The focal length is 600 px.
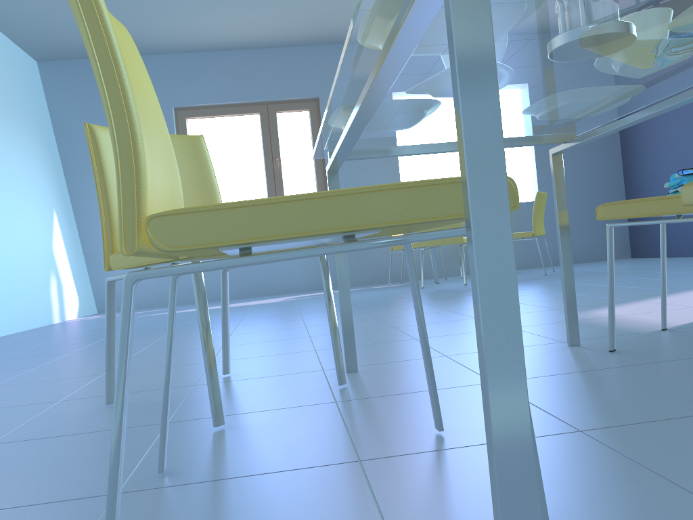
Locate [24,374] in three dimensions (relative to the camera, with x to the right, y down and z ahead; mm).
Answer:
(-1170, 414, 2177)

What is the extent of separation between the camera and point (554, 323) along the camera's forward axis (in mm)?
2160

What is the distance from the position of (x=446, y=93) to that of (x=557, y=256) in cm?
575

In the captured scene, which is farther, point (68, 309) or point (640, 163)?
point (640, 163)

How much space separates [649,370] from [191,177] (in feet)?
4.02

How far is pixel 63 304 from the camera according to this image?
5137mm

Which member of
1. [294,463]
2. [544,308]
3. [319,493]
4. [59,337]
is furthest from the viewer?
[59,337]

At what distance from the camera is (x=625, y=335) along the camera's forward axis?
1764 mm

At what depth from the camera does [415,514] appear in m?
0.70

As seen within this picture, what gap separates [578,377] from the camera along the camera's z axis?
1.30m

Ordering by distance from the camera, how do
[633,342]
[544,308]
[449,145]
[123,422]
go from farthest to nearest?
1. [544,308]
2. [633,342]
3. [449,145]
4. [123,422]

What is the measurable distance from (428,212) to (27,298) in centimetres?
461

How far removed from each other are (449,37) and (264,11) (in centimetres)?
521

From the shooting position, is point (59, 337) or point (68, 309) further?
point (68, 309)

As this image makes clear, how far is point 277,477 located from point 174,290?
1.05 feet

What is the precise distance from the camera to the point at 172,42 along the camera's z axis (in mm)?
5714

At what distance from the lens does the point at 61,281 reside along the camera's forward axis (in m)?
5.14

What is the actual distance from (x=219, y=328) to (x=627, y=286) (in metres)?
2.24

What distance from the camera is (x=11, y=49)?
17.2 feet

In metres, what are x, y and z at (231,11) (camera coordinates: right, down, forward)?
(-0.99, -2.13, 5.13)

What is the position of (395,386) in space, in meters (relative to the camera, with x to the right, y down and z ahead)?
(0.11, 0.29, 1.38)

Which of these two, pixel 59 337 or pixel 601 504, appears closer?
pixel 601 504

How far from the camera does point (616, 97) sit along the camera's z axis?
1.22 metres
